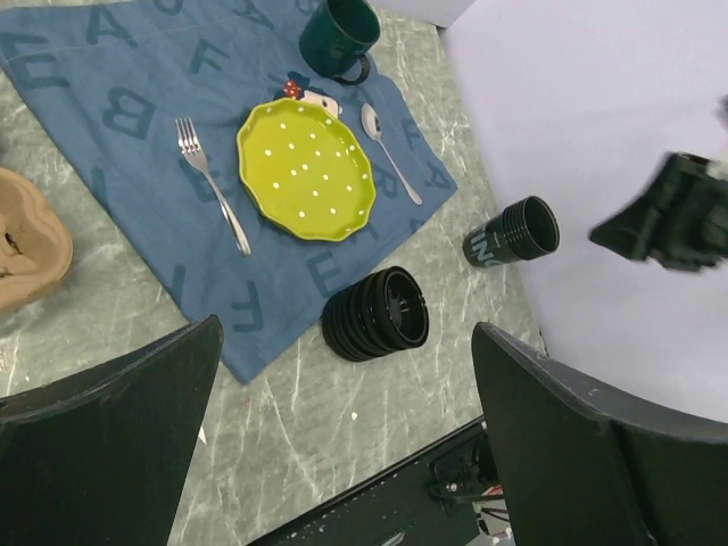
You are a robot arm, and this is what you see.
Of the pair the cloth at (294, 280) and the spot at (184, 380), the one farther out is the cloth at (294, 280).
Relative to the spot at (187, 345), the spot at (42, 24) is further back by 316 mm.
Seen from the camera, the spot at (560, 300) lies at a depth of 811 mm.
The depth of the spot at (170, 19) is 525 mm.
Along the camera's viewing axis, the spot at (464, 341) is 677 mm out.
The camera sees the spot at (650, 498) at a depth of 58 mm.
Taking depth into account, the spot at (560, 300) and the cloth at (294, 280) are 526 mm apart.
